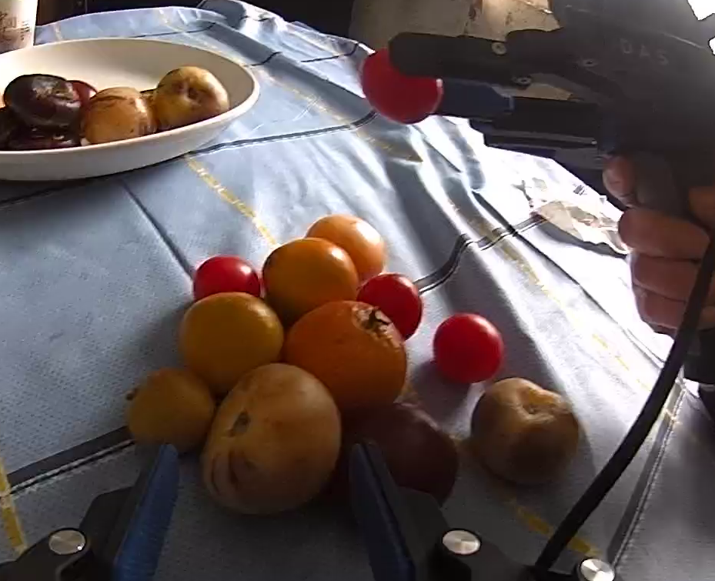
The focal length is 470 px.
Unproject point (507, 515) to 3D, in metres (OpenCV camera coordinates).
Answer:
(0.059, 0.081, 0.156)

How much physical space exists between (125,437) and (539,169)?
43.0 centimetres

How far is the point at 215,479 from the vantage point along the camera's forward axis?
0.390ft

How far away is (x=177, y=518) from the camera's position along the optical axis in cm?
12.6

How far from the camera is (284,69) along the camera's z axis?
0.455 m

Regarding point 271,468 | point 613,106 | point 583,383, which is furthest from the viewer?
point 583,383

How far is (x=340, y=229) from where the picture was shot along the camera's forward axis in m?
0.219

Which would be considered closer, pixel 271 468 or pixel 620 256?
pixel 271 468

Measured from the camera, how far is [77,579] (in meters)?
0.056

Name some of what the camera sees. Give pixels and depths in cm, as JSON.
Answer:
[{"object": "paper cup", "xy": [7, 18], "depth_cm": 32.5}, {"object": "white oval dish", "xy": [86, 161], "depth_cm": 20.3}]

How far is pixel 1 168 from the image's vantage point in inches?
7.33

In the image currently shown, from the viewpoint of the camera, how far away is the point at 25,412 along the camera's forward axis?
0.431 ft

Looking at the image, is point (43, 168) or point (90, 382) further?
point (43, 168)

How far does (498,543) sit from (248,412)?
10.2cm

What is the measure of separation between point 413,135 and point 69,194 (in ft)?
0.876

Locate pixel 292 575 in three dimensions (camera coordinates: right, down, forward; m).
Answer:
(-0.016, 0.085, 0.123)

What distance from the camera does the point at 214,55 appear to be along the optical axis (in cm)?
36.0

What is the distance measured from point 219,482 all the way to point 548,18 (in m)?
1.610
